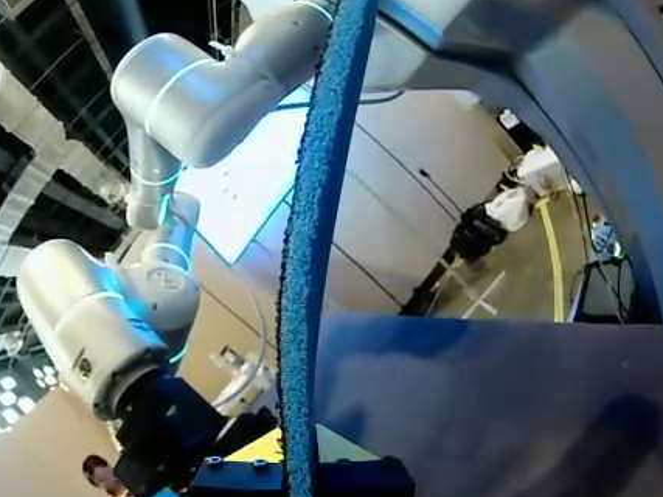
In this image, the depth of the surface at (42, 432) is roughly 5 feet.
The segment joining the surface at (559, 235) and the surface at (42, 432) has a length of 12 feet.
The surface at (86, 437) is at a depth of 6 feet.
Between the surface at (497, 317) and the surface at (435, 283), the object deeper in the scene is the surface at (435, 283).
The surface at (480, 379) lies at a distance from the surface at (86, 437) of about 10 feet.
